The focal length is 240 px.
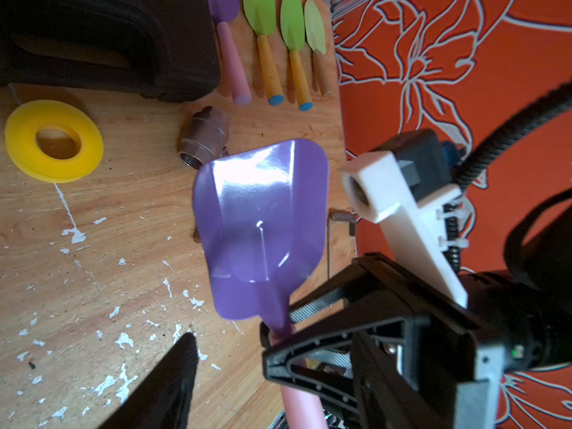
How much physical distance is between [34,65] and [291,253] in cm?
20.8

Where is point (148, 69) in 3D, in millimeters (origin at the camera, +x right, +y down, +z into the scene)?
(-123, -121, 204)

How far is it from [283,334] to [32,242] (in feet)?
0.692

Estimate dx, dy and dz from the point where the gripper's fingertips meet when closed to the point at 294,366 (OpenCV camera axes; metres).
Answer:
(0.010, 0.031, 0.040)

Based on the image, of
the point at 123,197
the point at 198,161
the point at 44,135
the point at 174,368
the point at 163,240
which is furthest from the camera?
the point at 198,161

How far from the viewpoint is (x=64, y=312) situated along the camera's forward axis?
19.8cm

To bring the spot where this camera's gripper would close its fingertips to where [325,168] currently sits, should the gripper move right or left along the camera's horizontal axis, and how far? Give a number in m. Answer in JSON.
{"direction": "right", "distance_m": 0.027}

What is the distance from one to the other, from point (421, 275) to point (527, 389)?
0.683 m

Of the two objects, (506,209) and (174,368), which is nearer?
(174,368)

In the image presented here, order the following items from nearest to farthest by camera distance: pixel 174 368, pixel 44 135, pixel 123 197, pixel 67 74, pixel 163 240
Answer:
pixel 174 368
pixel 67 74
pixel 44 135
pixel 123 197
pixel 163 240

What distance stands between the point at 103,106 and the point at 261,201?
0.202m

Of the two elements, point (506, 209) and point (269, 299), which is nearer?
point (269, 299)

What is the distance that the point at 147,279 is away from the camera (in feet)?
0.819

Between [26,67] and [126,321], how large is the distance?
21.1 centimetres

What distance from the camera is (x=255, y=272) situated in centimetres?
14.5

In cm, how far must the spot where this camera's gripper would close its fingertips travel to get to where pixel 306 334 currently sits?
4.0

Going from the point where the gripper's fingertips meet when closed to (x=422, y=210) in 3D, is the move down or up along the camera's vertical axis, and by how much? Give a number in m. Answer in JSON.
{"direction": "up", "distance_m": 0.050}

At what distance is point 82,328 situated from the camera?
207mm

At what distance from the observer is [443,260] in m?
0.132

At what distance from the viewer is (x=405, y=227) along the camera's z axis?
13.5 centimetres

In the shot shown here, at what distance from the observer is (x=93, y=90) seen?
21.1 centimetres

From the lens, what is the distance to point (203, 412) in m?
0.301

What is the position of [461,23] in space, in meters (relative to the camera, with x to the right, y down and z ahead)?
(0.347, -0.356, 0.489)

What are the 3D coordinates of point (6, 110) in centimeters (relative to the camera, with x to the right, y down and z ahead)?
(-21.4, -7.5, 16.9)

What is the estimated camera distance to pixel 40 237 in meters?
0.185

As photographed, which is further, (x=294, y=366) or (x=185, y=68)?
(x=185, y=68)

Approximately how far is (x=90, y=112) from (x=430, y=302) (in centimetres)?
30.0
